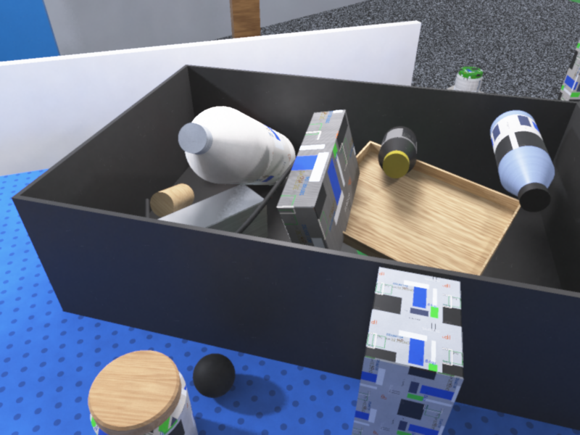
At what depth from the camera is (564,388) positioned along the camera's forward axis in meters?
0.408

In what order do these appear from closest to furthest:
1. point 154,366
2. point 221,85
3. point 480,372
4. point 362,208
1. point 154,366
2. point 480,372
3. point 362,208
4. point 221,85

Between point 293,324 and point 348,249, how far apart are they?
0.696ft

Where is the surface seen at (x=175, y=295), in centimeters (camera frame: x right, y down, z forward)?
(-12.1, 8.2, 47.7)

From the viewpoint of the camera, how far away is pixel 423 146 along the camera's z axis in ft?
2.392

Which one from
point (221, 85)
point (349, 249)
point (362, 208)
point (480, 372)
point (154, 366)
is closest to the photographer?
point (154, 366)

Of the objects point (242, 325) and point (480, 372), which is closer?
point (480, 372)

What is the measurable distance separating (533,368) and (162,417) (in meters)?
0.319

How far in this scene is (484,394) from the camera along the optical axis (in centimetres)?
44.1

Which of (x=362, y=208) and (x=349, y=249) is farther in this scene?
(x=349, y=249)

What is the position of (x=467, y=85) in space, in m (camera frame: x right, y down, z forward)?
(0.557, -0.414, 1.427)

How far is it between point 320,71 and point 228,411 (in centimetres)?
76.6

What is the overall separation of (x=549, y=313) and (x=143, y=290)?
0.384 metres

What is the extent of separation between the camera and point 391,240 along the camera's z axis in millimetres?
513

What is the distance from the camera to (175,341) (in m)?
0.519

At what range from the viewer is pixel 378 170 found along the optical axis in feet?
1.913

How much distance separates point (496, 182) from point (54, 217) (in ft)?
2.089

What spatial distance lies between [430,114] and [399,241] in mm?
276

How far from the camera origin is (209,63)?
2.999ft

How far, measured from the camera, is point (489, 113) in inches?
26.41

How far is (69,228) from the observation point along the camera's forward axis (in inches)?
17.97

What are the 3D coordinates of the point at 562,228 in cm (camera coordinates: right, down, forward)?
(36.6, 1.4, 61.1)

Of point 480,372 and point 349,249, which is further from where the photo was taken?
point 349,249
